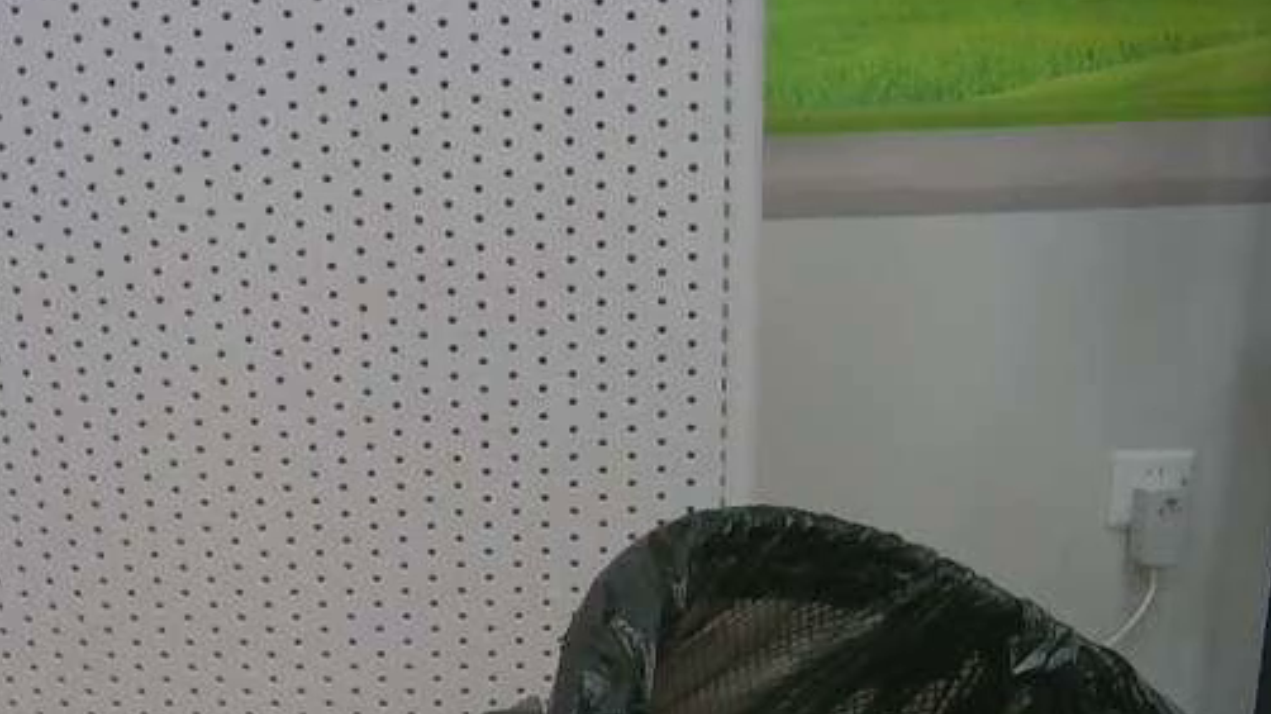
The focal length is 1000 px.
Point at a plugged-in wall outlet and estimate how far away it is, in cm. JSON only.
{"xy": [1135, 467], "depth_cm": 107.3}
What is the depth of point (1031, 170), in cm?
102.7
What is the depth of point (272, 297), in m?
0.576
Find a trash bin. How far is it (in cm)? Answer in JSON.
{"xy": [839, 664], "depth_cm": 27.6}
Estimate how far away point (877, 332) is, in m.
1.070
